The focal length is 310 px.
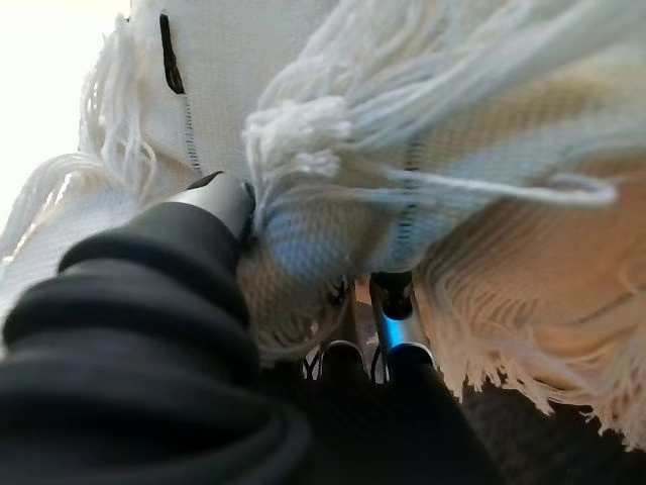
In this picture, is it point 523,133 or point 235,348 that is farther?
point 523,133

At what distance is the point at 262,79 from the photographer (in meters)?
0.096

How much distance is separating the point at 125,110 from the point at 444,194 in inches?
4.03

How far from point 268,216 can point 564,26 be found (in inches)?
3.02

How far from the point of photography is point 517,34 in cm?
6.9

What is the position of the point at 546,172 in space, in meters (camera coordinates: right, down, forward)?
(0.057, -0.012, 0.074)

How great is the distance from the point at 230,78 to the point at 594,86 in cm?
9.3

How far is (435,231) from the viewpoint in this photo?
0.081m

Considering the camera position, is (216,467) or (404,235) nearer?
(216,467)

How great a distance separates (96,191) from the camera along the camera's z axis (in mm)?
109

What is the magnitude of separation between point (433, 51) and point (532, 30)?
1.9 cm

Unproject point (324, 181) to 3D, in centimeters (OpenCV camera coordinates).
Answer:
(0.6, -1.1, 8.1)

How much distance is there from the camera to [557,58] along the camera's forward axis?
6.9 centimetres

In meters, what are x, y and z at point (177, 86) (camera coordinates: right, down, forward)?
(-0.040, -0.044, 0.104)

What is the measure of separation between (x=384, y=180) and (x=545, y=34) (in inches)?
1.71

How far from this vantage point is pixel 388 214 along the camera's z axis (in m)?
0.083

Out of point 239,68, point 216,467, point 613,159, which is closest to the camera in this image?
point 216,467

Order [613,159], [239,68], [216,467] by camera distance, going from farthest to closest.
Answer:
[239,68]
[613,159]
[216,467]

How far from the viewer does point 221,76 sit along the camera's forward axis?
0.330ft

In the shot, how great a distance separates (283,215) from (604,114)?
7.6 cm

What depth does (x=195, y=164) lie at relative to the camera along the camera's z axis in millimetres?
104

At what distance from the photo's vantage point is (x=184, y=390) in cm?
4.4

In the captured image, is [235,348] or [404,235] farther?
[404,235]
